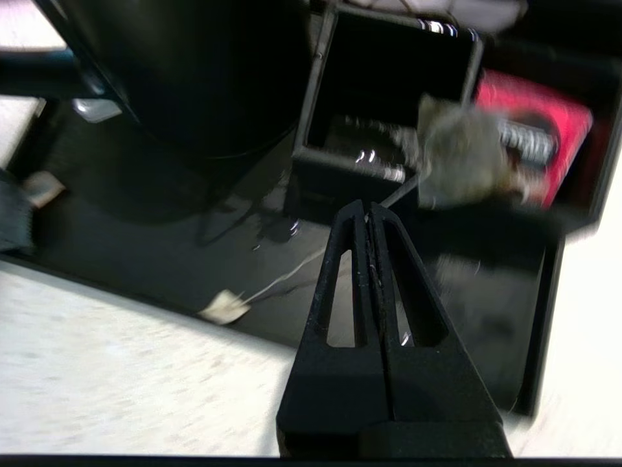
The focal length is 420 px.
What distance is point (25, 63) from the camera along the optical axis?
0.235 meters

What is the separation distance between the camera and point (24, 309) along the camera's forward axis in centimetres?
27.4

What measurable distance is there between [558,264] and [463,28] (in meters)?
0.151

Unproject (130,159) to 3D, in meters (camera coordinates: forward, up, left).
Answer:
(0.289, 0.050, 0.121)

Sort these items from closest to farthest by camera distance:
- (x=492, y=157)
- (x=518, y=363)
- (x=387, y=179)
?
(x=492, y=157) → (x=387, y=179) → (x=518, y=363)

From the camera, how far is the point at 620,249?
27.0cm

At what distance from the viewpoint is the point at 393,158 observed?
27.5cm

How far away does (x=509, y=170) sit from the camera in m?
0.201

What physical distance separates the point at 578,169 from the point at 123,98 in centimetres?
25.9

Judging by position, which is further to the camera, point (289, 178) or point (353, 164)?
point (289, 178)

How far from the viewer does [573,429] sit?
0.809 feet

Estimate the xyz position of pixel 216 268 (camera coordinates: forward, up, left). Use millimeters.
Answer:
(271, -23, 60)

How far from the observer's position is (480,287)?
0.259 meters

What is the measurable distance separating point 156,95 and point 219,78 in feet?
0.120

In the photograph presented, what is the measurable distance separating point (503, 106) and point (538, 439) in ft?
0.657

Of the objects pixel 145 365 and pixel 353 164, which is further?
pixel 145 365

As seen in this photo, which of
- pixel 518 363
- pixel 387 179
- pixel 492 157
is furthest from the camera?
pixel 518 363

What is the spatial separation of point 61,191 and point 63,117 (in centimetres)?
5.4

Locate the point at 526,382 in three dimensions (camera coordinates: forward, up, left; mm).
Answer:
(244, -90, -130)

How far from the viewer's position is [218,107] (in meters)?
0.237

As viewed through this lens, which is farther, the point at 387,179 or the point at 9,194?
the point at 9,194

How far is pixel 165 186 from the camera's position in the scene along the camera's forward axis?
0.284 meters

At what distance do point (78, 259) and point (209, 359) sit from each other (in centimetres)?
10.7
